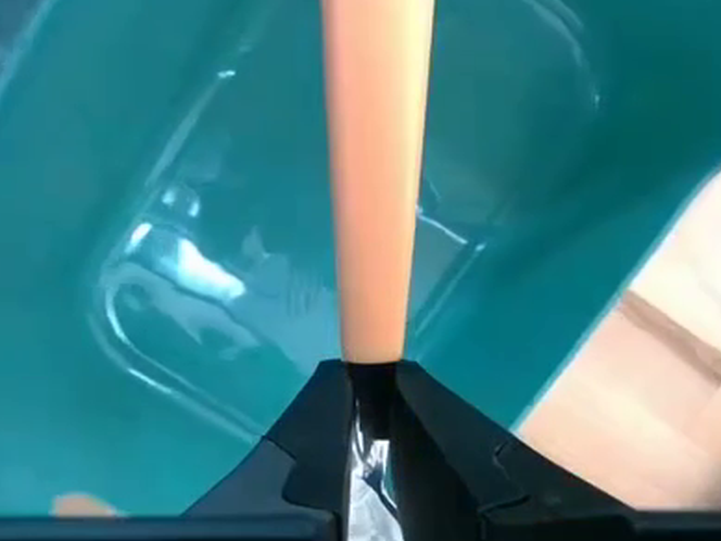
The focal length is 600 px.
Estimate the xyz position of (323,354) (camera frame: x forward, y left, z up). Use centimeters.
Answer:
(27.2, 1.7, -3.8)

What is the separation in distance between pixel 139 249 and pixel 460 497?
0.220 meters

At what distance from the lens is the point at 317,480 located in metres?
0.064

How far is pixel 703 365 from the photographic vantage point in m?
0.299

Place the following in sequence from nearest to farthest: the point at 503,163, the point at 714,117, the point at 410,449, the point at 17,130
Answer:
the point at 410,449, the point at 17,130, the point at 714,117, the point at 503,163

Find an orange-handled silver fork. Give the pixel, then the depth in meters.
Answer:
[379,165], 0.095 meters

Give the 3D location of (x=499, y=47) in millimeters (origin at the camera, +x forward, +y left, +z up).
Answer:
(261, -58, 94)

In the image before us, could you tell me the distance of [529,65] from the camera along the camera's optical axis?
10.36 inches

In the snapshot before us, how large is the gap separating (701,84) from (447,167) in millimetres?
97

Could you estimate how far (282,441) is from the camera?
7.4cm

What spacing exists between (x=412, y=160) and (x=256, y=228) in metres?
0.171

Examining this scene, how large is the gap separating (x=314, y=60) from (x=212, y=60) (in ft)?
0.137

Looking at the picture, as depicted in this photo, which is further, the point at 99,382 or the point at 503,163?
the point at 503,163

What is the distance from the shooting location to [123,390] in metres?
0.251

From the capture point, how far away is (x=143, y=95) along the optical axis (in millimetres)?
217

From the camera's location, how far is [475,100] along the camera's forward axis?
0.864ft

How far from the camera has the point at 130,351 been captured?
262mm

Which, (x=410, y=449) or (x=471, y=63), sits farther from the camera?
(x=471, y=63)
